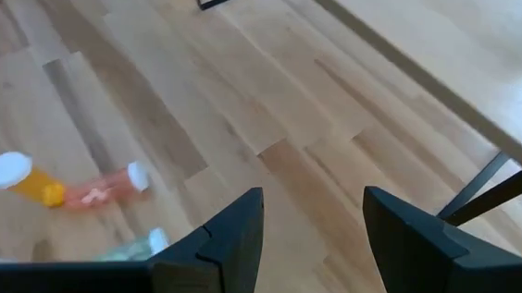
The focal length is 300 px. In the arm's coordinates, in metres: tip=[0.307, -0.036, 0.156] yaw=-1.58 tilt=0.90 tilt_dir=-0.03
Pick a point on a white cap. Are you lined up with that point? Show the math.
White cap: pixel (9, 166)
Where the gripper would land if lowered vertically: (298, 271)
Error right in the picture ≈ -0.216 m
Error up in the picture ≈ 0.060 m
Picture right, in the arm's axes = (cos(yaw), sin(yaw)) = (cos(-1.58), sin(-1.58)) = (-0.009, -1.000)
Picture up, in the arm's axes = (-sin(yaw), cos(yaw)) = (1.000, -0.009)
Move = error right × picture right + error up × picture up = -0.216 × (-0.009, -1.000) + 0.060 × (1.000, -0.009) = (0.062, 0.215) m
New position = tip + move = (0.307, -0.036) + (0.062, 0.215) = (0.369, 0.179) m
Length of the move = √(0.062² + 0.215²) = 0.224 m
Lined up (within 0.02 m)? 0.224 ≥ 0.02, so no
